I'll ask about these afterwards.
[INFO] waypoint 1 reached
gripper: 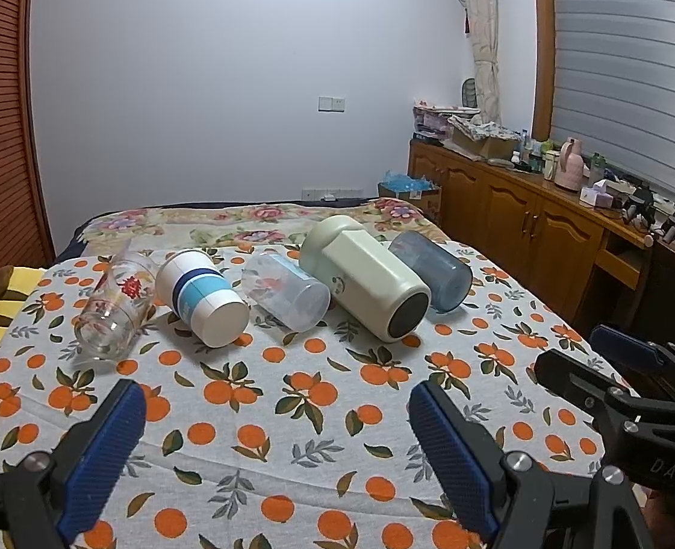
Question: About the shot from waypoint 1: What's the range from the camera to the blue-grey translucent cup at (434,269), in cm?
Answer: 41.0cm

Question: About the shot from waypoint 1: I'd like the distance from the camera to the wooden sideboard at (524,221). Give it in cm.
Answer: 155.5cm

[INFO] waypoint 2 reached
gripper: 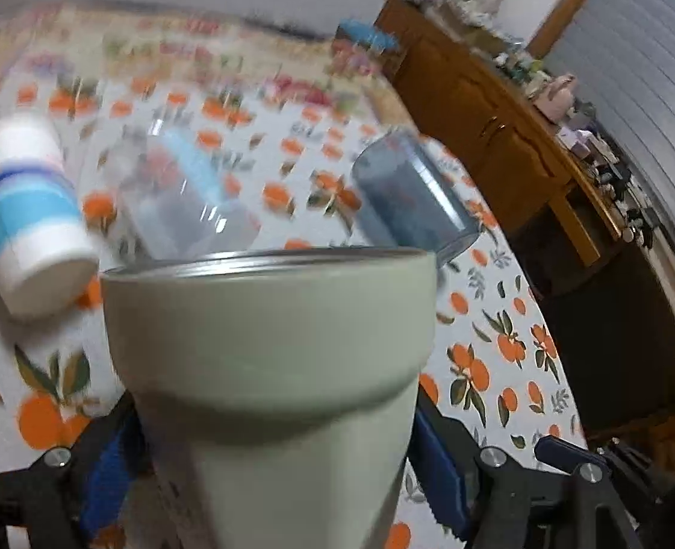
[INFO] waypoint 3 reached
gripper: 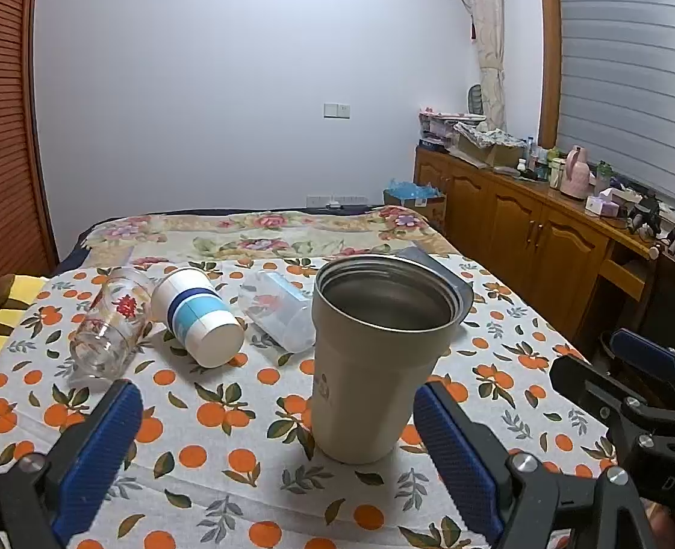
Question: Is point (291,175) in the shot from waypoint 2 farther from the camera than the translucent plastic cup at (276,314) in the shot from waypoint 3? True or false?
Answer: False

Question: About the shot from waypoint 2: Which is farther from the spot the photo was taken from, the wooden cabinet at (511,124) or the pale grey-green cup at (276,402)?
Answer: The wooden cabinet

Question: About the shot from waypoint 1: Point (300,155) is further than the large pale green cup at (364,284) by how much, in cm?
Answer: 188.4cm

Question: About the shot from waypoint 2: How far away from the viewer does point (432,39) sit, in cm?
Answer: 155.6cm

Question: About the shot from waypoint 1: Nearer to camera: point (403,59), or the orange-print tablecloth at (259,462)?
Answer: The orange-print tablecloth at (259,462)

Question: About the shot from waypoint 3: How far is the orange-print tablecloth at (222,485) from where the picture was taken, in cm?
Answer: 21.3cm

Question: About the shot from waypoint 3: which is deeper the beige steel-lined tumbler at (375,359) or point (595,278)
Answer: Point (595,278)

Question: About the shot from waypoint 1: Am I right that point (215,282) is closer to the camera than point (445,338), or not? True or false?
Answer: True

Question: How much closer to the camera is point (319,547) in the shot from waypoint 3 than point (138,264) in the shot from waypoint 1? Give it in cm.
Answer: 14.2cm

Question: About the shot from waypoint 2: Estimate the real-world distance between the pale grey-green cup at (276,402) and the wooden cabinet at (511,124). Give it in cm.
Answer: 155.5cm

